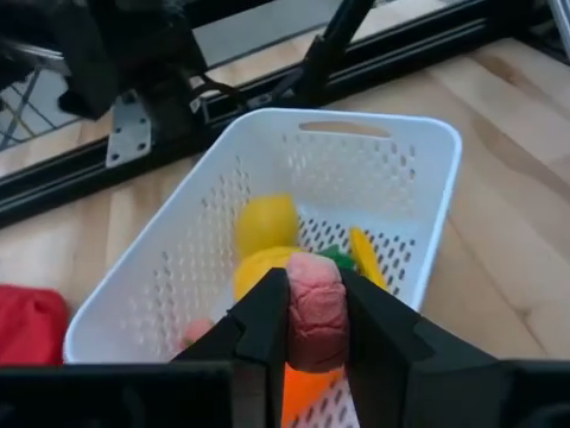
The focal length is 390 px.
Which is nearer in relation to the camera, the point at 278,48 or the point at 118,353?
the point at 118,353

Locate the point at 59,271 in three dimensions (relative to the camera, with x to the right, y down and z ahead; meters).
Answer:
(-0.202, 0.052, 0.337)

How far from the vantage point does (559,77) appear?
0.347 metres

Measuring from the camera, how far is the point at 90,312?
0.186m

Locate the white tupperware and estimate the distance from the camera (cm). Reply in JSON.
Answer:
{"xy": [368, 121], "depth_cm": 23.8}

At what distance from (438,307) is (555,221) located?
100 millimetres

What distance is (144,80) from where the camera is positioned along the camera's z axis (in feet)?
1.146

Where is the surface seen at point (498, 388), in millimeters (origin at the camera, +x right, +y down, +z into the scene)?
(21, 17, 38)

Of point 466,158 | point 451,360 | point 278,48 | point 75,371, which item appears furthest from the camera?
point 278,48

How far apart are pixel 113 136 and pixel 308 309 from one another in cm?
40.8

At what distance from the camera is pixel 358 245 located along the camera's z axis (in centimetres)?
25.8

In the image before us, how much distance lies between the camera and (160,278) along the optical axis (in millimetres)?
222

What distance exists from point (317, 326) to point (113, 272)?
0.147 metres

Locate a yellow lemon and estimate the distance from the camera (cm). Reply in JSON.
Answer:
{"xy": [266, 220], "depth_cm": 26.1}

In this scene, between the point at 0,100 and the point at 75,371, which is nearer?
the point at 75,371

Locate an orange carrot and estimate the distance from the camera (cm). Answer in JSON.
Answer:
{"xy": [303, 383], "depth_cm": 20.3}

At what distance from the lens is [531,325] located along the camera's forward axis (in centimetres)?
21.6

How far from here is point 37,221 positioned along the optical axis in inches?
15.67

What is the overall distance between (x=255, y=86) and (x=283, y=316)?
1.268 ft

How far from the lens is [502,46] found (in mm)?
401

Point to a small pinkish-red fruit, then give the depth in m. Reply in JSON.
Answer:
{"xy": [316, 285], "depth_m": 0.091}
